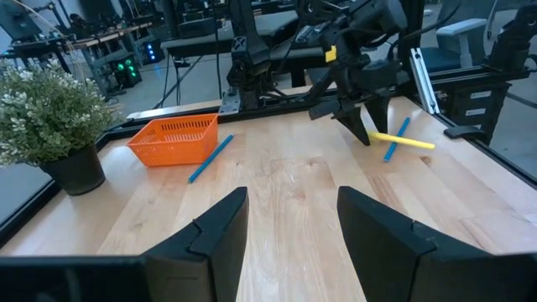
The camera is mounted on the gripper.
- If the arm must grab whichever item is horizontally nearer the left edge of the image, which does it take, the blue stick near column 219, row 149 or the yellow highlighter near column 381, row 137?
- the blue stick
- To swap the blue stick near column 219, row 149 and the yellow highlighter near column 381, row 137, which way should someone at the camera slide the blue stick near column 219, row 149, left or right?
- right
